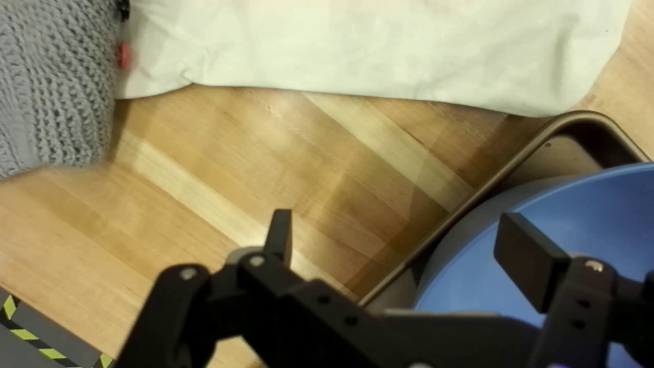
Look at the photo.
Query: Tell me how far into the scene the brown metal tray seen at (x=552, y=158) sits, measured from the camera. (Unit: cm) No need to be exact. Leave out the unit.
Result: 28
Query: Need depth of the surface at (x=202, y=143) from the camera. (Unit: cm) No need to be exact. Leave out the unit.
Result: 30
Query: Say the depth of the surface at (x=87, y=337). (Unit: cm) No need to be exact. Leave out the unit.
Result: 35
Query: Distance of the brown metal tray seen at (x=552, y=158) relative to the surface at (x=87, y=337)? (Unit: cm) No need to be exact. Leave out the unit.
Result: 43
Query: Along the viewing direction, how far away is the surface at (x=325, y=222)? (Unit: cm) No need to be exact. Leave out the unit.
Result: 32
